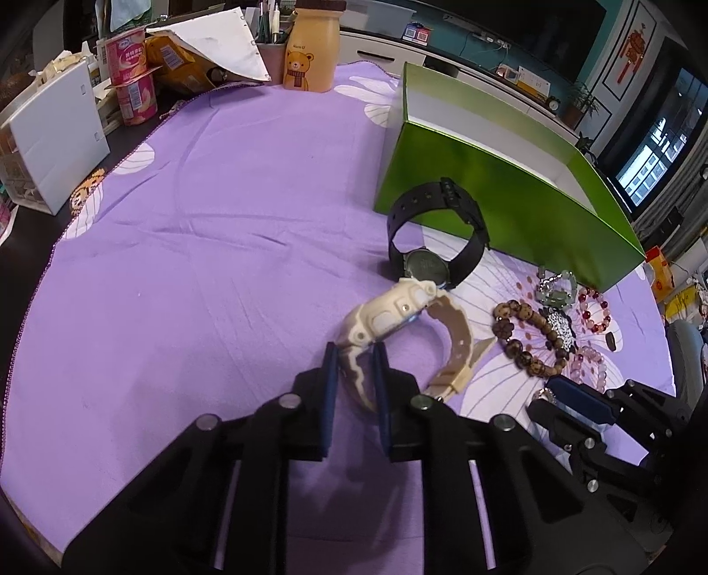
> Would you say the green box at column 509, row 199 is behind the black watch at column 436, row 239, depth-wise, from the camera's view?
no
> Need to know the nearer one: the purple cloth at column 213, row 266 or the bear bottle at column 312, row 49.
the purple cloth
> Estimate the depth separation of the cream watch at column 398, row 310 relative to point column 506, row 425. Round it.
4 centimetres
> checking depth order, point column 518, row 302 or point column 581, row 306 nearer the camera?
point column 518, row 302
